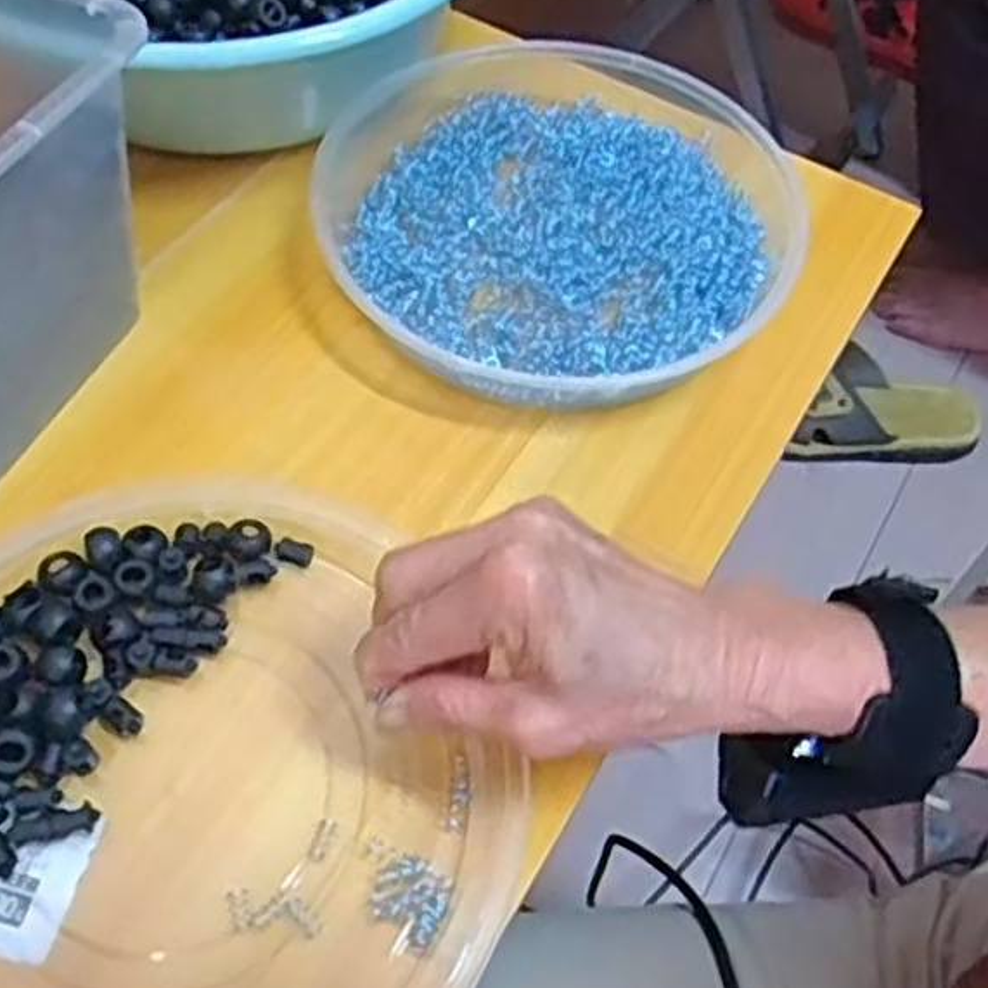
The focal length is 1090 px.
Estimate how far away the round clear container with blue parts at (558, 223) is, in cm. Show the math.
Edges: (311, 223), (807, 223)
True span ~ 24.0 cm
Span in the image = 807 - 311 = 496 px
Depth = focal length * true span / span in the image = 1090 * 24.0 / 496 = 52.7 cm
